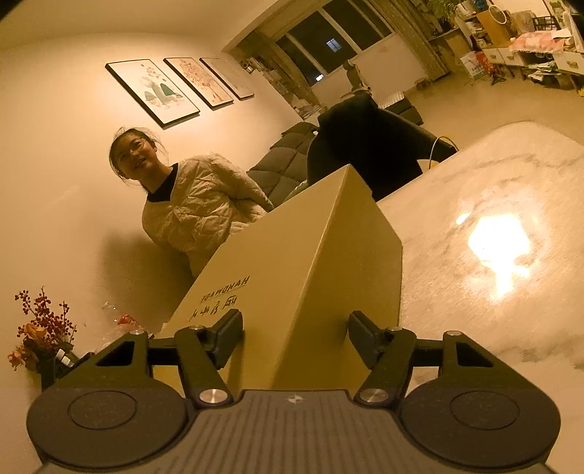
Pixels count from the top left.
The spot at pixel [303, 62] has a depth from the camera of three thousand eight hundred sixteen millimetres.
The distance from the camera to the spot at pixel [456, 62] is two thousand eight hundred twenty-five millimetres.
Looking through the camera, the spot at pixel [329, 132] is about eight hundred forty-eight millimetres away.
The estimated depth of the spot at pixel [262, 105] from the camera is two thousand eight hundred ninety-seven millimetres.
The Euclidean distance from the spot at pixel [456, 62] to the spot at pixel [262, 105] measures three thousand eight millimetres.
